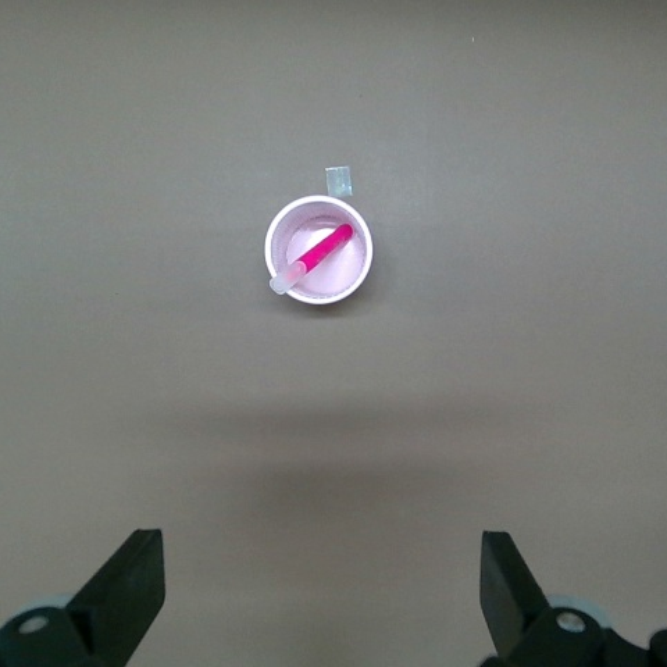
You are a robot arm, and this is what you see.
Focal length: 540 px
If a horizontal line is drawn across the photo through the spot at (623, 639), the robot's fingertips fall above it.
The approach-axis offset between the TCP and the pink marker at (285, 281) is 0.290m.
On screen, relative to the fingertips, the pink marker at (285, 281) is higher.
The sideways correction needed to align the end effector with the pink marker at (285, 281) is 0.051m to the left.
